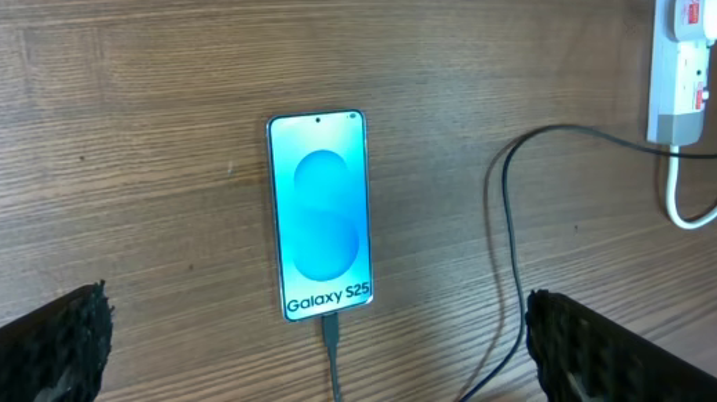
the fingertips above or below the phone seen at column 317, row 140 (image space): below
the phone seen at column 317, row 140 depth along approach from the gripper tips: 20.7 cm
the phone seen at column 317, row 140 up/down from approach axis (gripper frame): 5.3 cm down
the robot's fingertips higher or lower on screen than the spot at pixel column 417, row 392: higher
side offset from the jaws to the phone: 0.7 cm left
